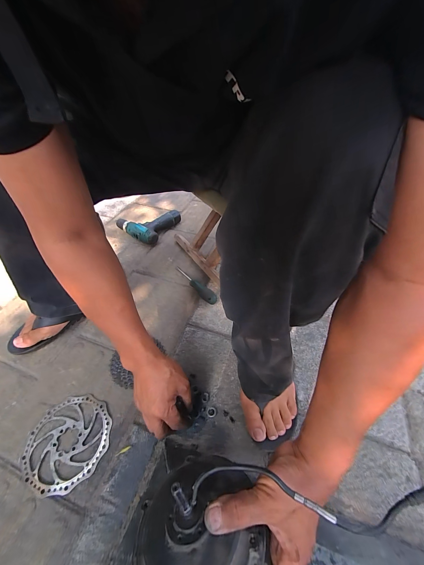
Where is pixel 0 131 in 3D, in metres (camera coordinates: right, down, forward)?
(-0.198, -0.142, 0.211)

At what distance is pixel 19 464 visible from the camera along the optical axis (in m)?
0.394

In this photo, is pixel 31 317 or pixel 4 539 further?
pixel 31 317

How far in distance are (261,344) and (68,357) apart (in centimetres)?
48.3

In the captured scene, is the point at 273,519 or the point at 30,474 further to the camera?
the point at 30,474

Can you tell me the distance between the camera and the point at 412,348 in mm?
215

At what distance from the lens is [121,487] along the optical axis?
14.89 inches

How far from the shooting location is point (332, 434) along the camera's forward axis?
0.246 metres

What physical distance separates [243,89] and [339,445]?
1.142ft

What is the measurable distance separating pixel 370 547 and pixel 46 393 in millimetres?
613

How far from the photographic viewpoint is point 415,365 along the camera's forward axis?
0.222 m

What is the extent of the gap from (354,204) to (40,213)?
0.326 metres

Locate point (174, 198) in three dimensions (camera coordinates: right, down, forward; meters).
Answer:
(-0.176, -0.399, 1.066)

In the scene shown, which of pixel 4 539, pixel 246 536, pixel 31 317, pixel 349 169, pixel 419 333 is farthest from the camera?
pixel 31 317

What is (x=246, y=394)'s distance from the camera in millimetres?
433

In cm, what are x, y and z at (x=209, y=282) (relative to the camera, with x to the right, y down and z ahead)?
(-0.7, 0.0, 69.1)

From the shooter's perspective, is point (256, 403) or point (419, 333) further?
point (256, 403)

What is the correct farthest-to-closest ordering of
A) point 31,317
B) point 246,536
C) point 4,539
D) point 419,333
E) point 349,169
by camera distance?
point 31,317
point 4,539
point 246,536
point 419,333
point 349,169

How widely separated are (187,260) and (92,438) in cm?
51.9

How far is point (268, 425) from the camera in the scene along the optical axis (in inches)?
16.33

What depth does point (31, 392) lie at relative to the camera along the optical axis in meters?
0.481

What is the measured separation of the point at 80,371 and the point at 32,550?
0.267m

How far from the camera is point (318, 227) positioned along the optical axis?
17.0 centimetres
